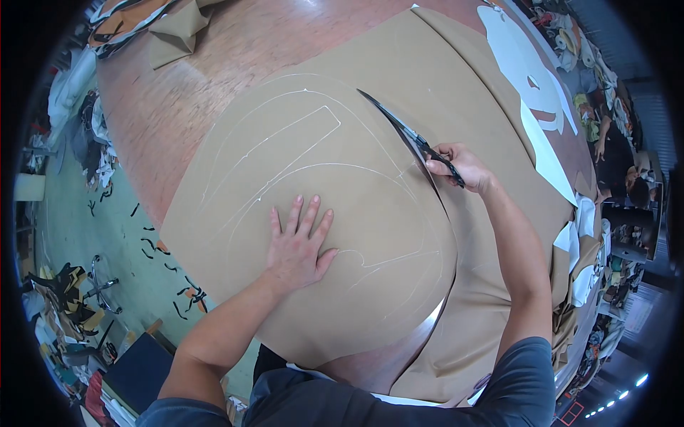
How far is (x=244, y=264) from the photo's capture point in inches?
15.95

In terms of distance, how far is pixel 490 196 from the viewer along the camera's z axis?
33.7 centimetres

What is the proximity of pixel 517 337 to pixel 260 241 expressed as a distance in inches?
18.44

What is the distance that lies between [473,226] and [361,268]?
0.308 meters

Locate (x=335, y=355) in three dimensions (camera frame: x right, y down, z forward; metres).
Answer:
(-0.034, 0.336, 0.465)

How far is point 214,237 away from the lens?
0.382m

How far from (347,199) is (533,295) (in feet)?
1.252

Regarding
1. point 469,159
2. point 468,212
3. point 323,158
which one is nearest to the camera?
point 469,159

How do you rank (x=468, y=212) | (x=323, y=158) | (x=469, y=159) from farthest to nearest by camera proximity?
(x=468, y=212) > (x=323, y=158) > (x=469, y=159)

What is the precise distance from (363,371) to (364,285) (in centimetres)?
27.6

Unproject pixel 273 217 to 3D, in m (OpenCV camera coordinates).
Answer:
(-0.143, -0.004, 0.400)

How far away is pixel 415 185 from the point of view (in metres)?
0.460

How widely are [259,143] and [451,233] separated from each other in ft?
1.536

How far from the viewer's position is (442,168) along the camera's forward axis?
0.370m

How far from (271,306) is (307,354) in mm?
207

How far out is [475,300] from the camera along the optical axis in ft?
1.683

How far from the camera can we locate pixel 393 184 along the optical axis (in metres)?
0.447

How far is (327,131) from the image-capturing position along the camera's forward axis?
40.9 centimetres

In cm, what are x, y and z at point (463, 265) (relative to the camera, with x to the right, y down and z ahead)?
(29.7, 11.9, 50.5)

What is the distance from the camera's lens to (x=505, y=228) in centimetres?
30.1

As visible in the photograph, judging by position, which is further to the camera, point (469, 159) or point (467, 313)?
point (467, 313)

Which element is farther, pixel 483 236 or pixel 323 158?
pixel 483 236
